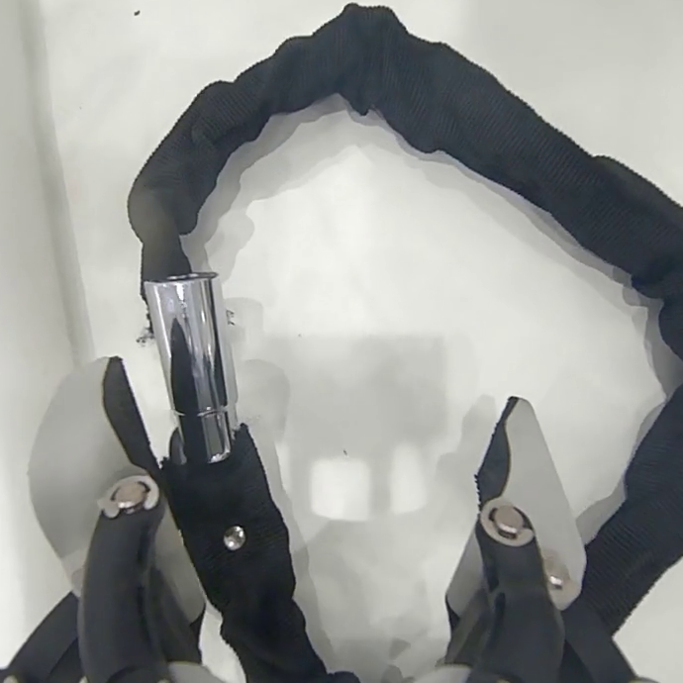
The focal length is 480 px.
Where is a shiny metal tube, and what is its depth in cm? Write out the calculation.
Pixel: (188, 314)
Edge pixels: (180, 276), (215, 461)
Apparent span = sqrt((215 - 180)**2 + (461 - 276)**2) = 188 px
Physical span ~ 4.8 cm
Depth = focal length * physical span / apparent span = 480 * 4.8 / 188 = 12.3 cm
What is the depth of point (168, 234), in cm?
13.9
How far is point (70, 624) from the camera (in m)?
0.078
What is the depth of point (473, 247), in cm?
15.5
